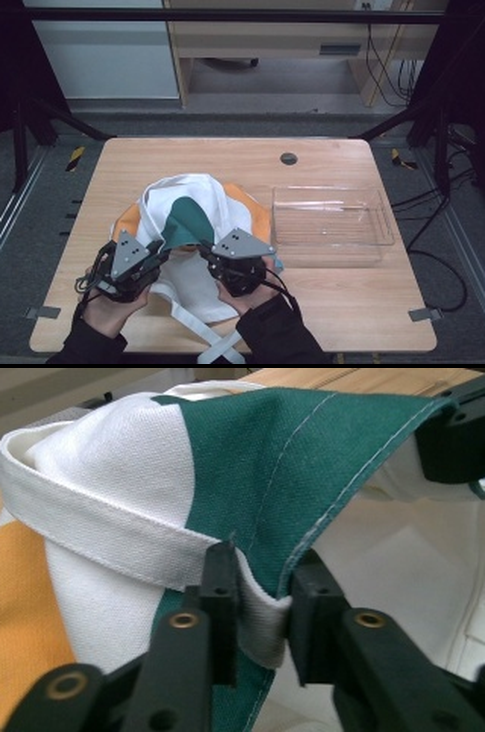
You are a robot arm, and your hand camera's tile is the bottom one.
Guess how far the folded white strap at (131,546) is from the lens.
Looks like 4.3 inches.
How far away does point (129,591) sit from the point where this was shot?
Somewhere near 4.7 inches.
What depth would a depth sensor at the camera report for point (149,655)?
Maybe 2.4 inches.
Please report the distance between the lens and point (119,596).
Roughly 4.7 inches from the viewpoint.
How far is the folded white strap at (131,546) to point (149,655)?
Approximately 2.2 inches.
